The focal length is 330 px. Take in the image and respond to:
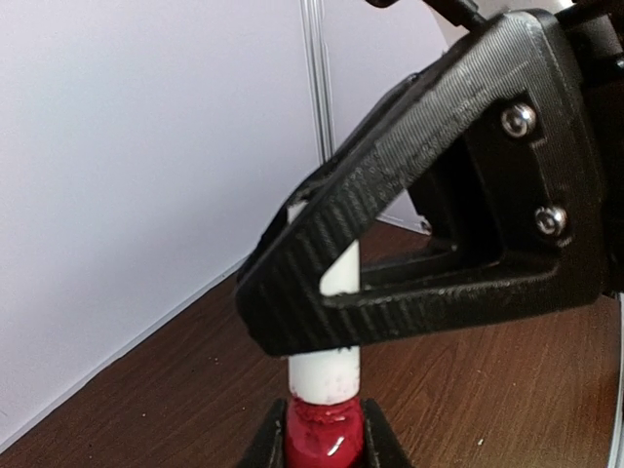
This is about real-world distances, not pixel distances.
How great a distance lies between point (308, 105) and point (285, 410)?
28.93 inches

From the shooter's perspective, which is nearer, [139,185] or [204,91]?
[139,185]

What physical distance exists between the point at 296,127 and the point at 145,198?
0.372 metres

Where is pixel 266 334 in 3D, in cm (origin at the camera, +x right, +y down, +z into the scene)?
(-1.0, 1.7, 6.1)

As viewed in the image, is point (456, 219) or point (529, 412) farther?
point (529, 412)

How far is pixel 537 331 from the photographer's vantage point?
43.1cm

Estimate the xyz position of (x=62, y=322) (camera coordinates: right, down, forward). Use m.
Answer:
(-0.415, 0.126, 0.408)

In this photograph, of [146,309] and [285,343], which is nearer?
[285,343]

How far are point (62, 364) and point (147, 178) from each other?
0.353 metres

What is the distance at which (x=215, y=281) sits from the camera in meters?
0.629

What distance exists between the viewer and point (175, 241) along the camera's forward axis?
549mm

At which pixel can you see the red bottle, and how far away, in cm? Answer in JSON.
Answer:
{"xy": [317, 421], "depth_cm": 6.7}

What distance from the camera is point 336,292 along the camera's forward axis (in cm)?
6.1

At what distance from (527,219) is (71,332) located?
60.1 cm

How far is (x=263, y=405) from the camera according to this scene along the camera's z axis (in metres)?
0.400

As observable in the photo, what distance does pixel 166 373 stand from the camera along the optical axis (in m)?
0.448

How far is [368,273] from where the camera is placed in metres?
0.088

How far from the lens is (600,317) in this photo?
421mm
